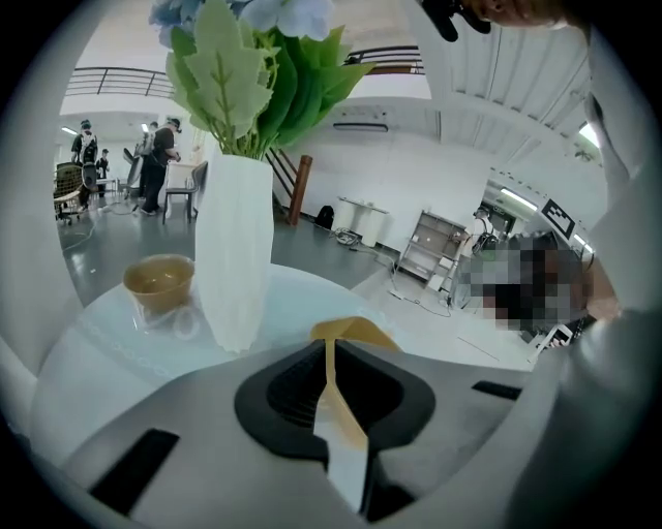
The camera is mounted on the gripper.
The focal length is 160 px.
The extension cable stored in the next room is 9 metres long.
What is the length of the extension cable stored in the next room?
The extension cable stored in the next room is 9 metres long.

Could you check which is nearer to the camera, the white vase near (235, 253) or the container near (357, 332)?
white vase

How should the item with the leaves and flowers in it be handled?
It should be gripped gently around its body and kept upright so that it does not tip over or lose its contents.

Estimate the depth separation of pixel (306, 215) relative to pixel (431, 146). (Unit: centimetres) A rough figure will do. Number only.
194

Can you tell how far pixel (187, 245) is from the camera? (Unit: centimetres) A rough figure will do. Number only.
120

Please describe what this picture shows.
The picture shows a fisheye view past a gripper holding a yellowish utensil, with a white vase of artificial-looking flowers and a tan bowl on a pale round table, in a large room with people and furniture behind.

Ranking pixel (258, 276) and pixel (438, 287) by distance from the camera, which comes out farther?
pixel (438, 287)

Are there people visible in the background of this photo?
Yes, several people can be seen in the background of the room.

